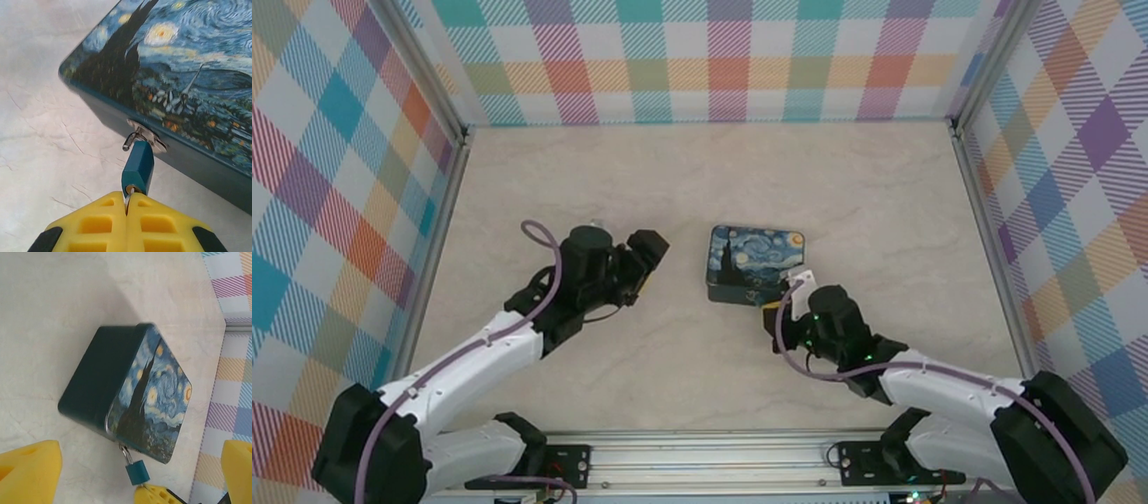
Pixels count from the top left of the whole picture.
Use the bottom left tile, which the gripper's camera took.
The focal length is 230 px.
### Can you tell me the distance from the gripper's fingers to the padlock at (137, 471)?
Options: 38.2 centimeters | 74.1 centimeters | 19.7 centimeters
19.7 centimeters

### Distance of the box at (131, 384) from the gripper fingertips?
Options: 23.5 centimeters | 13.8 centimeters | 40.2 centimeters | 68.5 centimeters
13.8 centimeters

